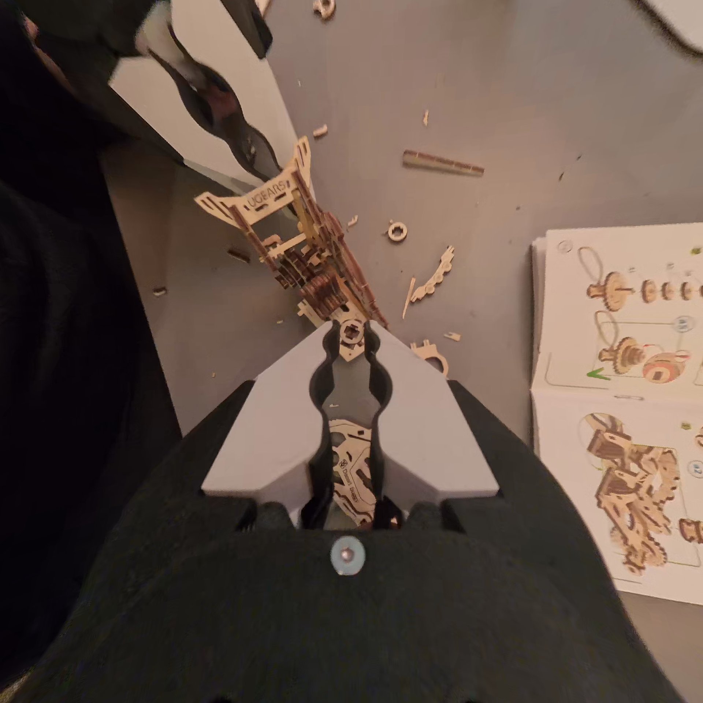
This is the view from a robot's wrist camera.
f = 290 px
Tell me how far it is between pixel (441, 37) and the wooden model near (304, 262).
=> 20.0 cm.
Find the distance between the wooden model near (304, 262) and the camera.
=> 16.0 cm.
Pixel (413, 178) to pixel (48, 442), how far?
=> 29.7 cm.
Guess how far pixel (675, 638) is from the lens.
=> 13.8 cm.
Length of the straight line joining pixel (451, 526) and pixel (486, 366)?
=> 13.0 cm.
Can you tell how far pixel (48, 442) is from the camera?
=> 19.2 cm.
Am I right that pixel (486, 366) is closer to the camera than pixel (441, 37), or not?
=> Yes.
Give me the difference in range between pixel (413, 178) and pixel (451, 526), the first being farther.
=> 13.8 cm.
